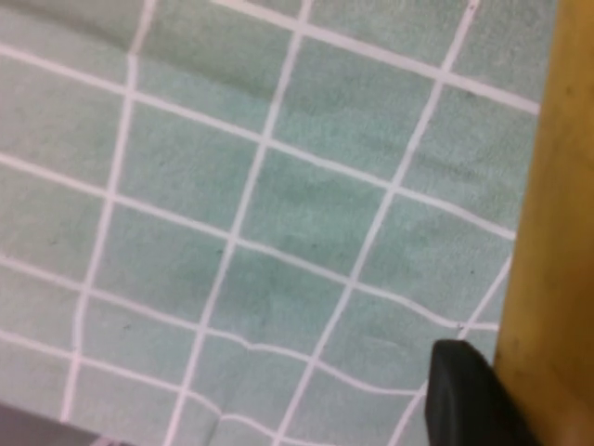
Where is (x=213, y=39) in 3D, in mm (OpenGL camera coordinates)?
(-24, 61, -180)

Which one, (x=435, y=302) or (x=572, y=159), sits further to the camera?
(x=435, y=302)

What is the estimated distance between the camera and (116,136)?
195 millimetres

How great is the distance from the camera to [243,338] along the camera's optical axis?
0.223 m

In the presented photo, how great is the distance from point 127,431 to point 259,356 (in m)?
0.077

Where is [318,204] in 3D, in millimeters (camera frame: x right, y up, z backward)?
(10, 9, -199)

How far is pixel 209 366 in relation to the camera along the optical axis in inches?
9.07

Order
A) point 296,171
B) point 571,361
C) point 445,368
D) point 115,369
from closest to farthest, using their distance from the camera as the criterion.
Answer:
1. point 571,361
2. point 445,368
3. point 296,171
4. point 115,369

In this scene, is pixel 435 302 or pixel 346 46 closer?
pixel 346 46

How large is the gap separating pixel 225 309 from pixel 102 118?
0.084 m

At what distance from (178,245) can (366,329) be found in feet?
0.259

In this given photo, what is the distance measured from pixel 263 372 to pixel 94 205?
0.094m

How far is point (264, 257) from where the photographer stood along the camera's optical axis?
0.209 metres

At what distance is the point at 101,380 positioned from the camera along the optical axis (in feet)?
0.785

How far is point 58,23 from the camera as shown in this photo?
18.1 cm

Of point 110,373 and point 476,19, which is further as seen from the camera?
point 110,373

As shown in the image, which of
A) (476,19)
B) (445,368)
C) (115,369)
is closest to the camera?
(445,368)

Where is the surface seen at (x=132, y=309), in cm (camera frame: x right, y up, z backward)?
(-6.3, -3.1, -22.2)

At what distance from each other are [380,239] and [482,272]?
3.9 cm

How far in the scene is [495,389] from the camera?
0.308 ft

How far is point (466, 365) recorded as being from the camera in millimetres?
103

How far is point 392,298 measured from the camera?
21.1 centimetres

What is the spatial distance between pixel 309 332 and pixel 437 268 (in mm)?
55
